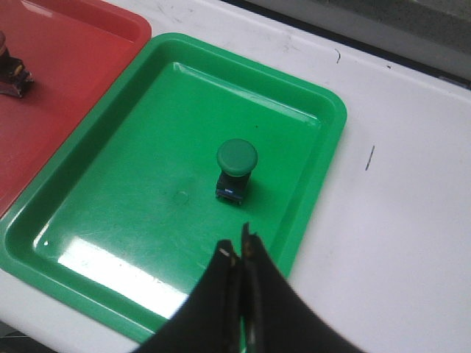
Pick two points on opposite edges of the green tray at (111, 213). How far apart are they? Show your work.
True span ~ 32.6 cm
Opposite edges: (104, 325), (244, 58)
Span in the image = sqrt((244 - 104)**2 + (325 - 58)**2) = 301 px
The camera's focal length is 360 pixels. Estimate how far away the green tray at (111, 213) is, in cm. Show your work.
Depth = focal length * true span / span in the image = 360 * 32.6 / 301 = 39.0 cm
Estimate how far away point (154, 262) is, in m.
0.351
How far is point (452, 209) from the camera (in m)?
0.408
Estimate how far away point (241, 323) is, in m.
0.096
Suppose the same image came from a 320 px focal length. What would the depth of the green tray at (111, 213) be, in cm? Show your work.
Depth = focal length * true span / span in the image = 320 * 32.6 / 301 = 34.7 cm
